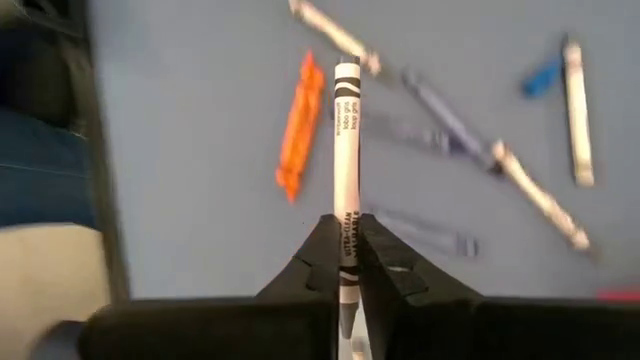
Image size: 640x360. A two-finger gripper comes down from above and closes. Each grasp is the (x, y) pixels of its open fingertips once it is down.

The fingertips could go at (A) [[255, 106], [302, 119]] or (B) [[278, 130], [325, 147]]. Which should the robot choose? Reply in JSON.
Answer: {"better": "B", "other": "finger_hits_object"}

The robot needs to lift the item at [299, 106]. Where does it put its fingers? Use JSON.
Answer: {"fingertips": [[278, 127], [326, 142]]}

